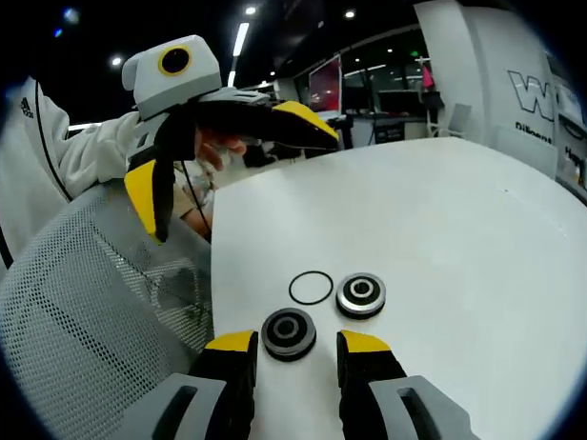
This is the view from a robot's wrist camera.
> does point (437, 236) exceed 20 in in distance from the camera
no
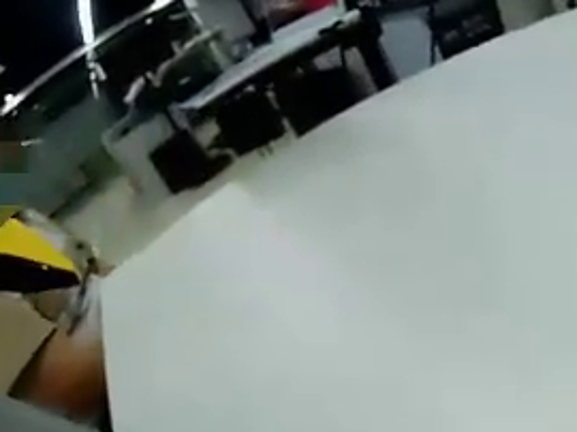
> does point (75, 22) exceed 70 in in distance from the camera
yes
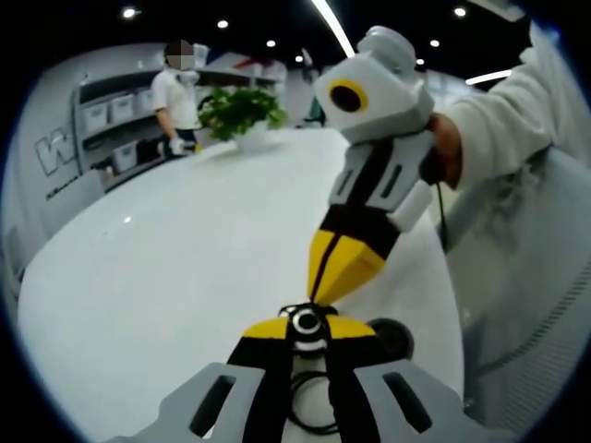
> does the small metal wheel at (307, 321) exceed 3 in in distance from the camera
yes
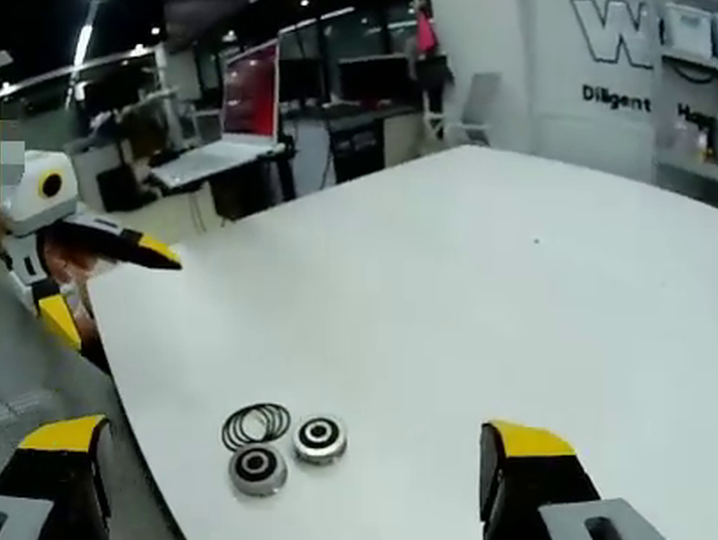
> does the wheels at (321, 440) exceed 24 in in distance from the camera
no
